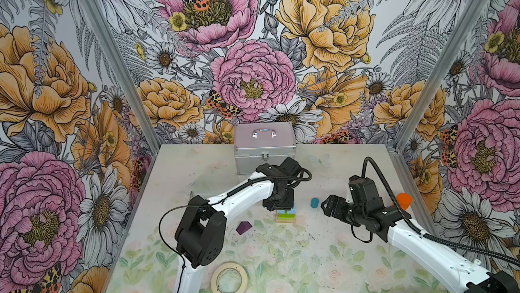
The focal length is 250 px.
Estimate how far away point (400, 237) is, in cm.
55.3
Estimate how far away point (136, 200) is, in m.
1.082
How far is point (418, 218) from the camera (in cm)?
101.7
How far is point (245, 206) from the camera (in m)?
0.601
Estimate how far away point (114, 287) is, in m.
0.818
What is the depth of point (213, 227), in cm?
51.0
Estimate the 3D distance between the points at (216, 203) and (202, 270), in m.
0.171
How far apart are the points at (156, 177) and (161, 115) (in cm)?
27.4
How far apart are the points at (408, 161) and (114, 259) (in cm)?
132.0
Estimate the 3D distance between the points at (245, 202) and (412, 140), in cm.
96.8
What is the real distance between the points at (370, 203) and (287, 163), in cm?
25.1
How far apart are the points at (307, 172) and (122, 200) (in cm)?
71.2
